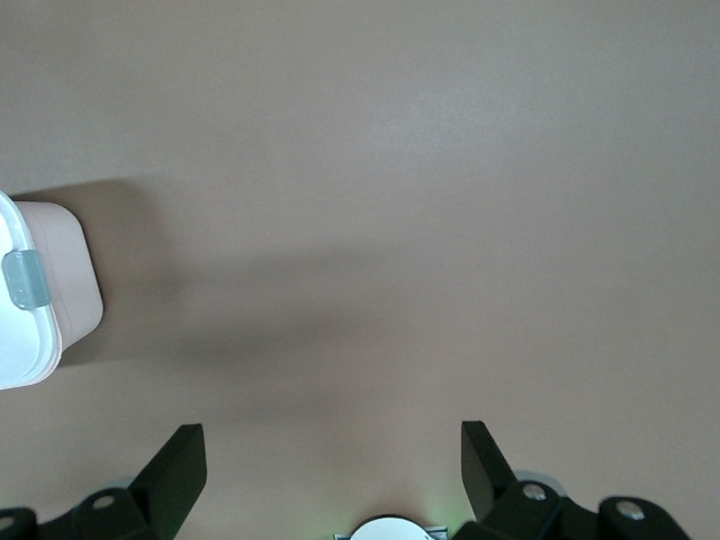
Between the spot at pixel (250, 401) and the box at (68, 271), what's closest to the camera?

The box at (68, 271)

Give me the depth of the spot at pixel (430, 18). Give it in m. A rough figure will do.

0.55 m

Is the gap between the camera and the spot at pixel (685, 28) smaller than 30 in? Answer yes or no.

Yes

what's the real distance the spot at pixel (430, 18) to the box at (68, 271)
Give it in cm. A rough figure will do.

56 cm

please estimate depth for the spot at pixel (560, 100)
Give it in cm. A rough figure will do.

56 cm

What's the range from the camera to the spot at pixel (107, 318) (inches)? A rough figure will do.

25 in

